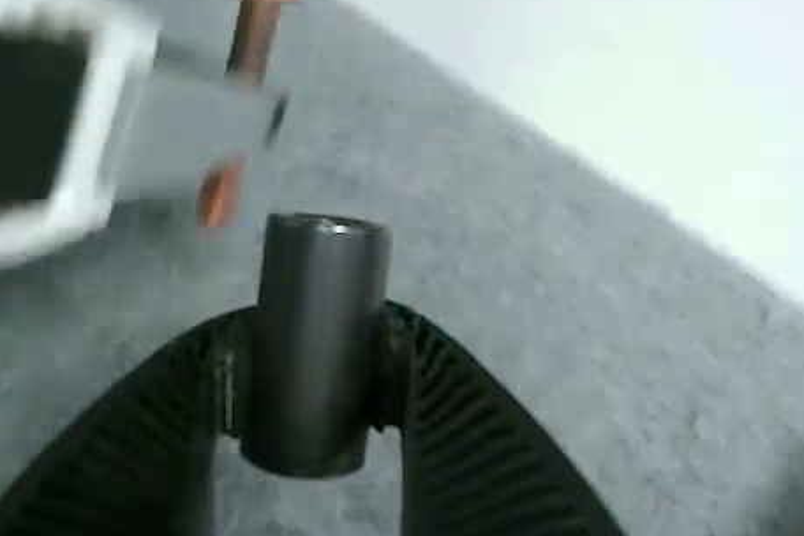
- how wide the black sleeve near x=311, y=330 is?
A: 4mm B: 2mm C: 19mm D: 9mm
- C
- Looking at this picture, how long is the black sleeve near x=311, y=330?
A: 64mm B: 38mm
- B
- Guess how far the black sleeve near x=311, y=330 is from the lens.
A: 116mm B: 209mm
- A
